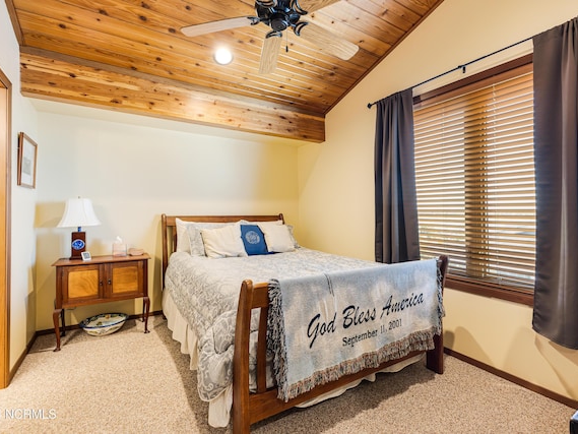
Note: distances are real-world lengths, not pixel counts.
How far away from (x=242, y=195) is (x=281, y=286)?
2802mm

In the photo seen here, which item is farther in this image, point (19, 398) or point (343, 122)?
point (343, 122)

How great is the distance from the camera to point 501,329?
7.28 ft

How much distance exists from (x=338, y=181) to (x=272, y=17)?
2.28 m

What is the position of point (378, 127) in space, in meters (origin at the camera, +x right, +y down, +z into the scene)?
(0.91, -0.91, 3.07)

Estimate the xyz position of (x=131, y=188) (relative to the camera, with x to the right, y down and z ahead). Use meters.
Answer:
(-1.78, -0.32, 3.40)

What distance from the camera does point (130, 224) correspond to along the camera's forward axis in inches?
134

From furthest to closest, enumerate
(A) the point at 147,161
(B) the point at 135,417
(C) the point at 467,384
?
(A) the point at 147,161 > (C) the point at 467,384 > (B) the point at 135,417

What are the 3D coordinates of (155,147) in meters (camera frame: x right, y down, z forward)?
(-1.56, -0.81, 3.52)

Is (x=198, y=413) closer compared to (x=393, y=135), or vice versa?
(x=198, y=413)

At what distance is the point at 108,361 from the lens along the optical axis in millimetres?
2431

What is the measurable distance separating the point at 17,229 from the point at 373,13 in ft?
11.1

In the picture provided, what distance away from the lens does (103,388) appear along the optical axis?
205 centimetres

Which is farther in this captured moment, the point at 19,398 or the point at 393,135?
the point at 393,135

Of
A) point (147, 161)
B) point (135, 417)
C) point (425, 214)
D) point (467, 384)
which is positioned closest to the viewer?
point (135, 417)

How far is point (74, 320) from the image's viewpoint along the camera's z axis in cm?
312

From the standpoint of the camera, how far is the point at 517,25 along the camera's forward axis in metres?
2.11

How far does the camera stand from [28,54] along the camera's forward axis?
8.05ft

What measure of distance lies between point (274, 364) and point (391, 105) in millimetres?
2556

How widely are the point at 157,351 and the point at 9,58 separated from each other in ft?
8.22

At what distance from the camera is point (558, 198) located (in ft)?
6.16

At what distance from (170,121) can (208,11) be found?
49.0 inches

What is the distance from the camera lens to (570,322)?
1770 millimetres
